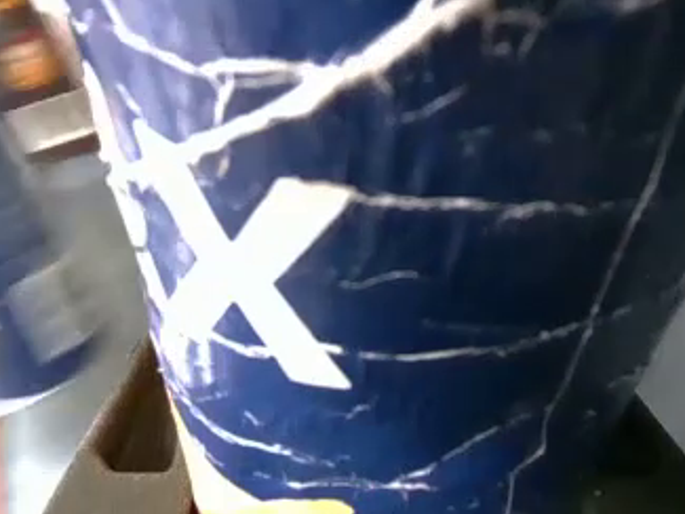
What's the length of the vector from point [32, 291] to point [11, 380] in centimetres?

3.0

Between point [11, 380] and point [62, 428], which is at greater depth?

point [62, 428]

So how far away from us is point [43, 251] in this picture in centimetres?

19.9

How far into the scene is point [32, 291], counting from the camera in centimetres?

20.0

